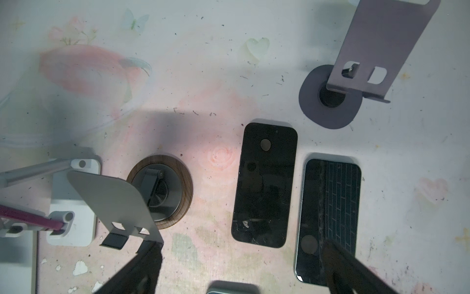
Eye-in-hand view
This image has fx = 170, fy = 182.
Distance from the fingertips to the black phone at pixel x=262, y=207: 5.1 inches.
